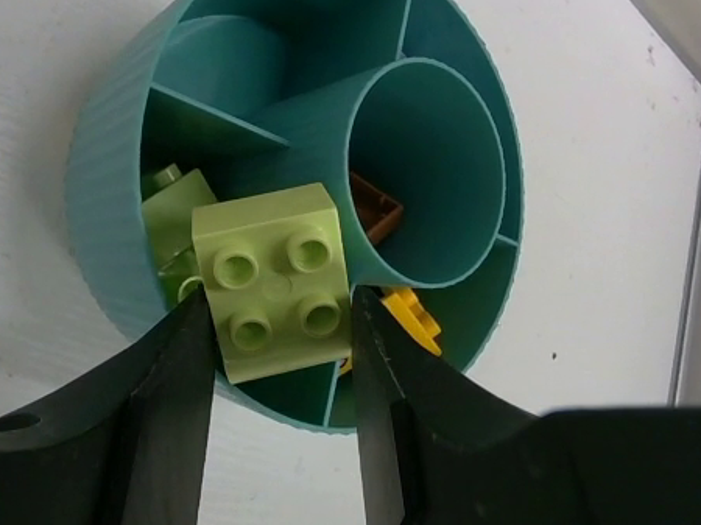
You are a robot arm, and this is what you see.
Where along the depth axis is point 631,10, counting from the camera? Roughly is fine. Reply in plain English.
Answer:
Depth: 477 millimetres.
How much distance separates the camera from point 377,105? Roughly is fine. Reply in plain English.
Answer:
Estimated at 193 millimetres.
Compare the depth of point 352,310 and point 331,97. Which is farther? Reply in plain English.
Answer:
Farther: point 331,97
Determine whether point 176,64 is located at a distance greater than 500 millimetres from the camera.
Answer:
No
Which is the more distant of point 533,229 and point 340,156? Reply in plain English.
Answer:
It would be point 533,229.
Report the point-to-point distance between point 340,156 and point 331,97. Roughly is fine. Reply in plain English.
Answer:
Looks like 23 millimetres.
